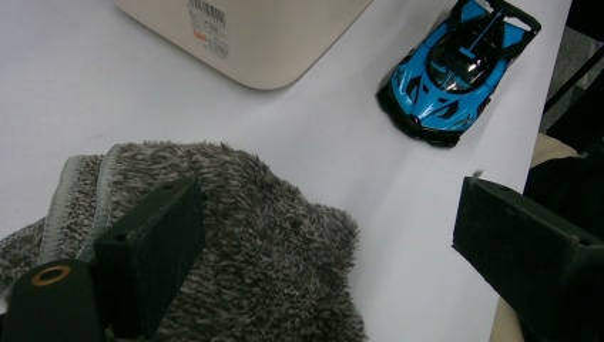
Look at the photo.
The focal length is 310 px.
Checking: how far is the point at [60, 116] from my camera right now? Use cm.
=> From the look of it, the point at [60, 116] is 19.4 centimeters from the camera.
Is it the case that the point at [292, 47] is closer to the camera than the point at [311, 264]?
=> nope
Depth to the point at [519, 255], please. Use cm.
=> The camera is separated from the point at [519, 255] by 7.3 centimeters.
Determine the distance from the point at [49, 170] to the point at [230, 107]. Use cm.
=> Measured in 3D, the distance from the point at [49, 170] to the point at [230, 107] is 11.2 centimeters.
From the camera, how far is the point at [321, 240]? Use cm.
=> The camera is separated from the point at [321, 240] by 14.4 centimeters.
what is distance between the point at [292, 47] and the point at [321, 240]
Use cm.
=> The actual distance between the point at [292, 47] and the point at [321, 240] is close to 11.4 centimeters.
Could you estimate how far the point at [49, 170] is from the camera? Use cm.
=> Looking through the camera, the point at [49, 170] is about 17.8 centimeters away.
